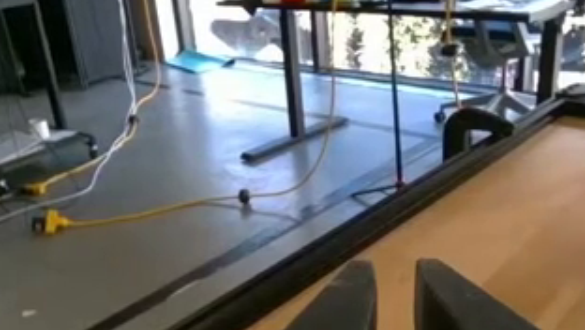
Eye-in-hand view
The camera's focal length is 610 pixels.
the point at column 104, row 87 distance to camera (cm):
444.7
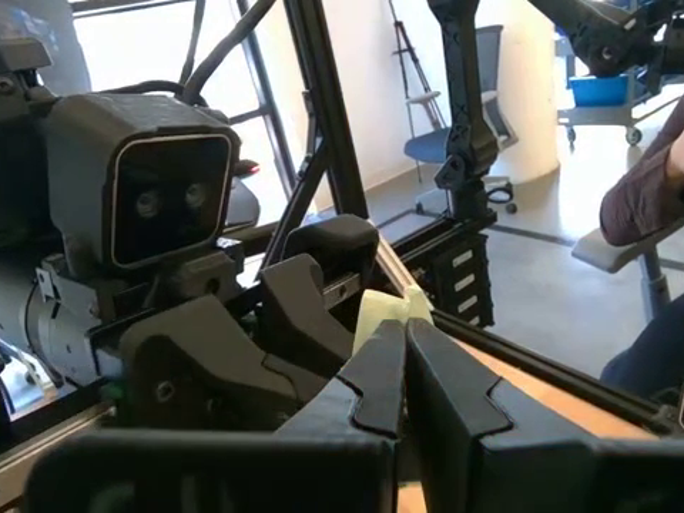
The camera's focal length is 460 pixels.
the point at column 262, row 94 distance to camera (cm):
341.9
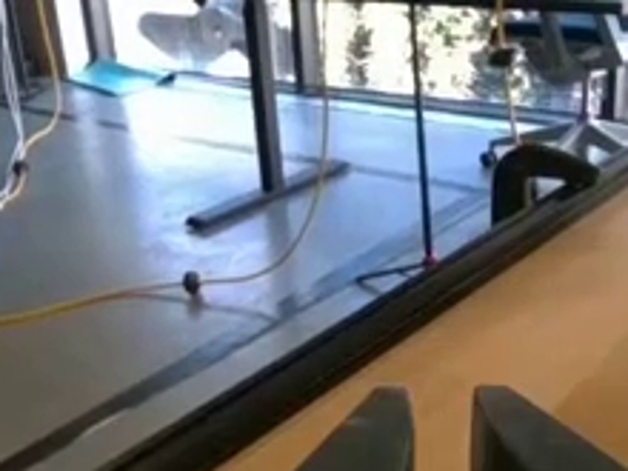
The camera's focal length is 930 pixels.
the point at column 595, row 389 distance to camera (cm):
45.4
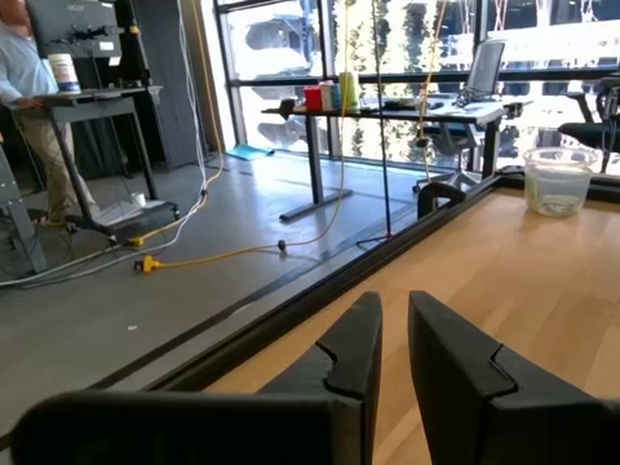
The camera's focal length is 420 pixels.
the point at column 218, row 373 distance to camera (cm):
36.7
